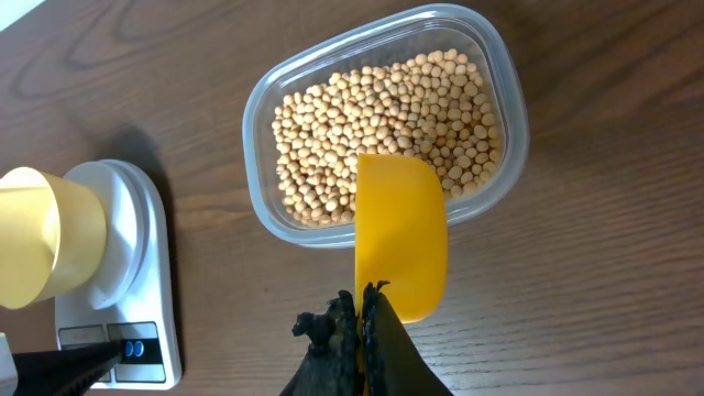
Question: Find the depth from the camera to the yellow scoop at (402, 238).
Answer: About 0.106 m

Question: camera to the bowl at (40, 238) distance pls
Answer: About 0.347 m

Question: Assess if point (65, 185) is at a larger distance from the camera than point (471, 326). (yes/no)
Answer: Yes

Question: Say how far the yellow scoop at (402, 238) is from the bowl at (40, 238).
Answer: About 0.400 m

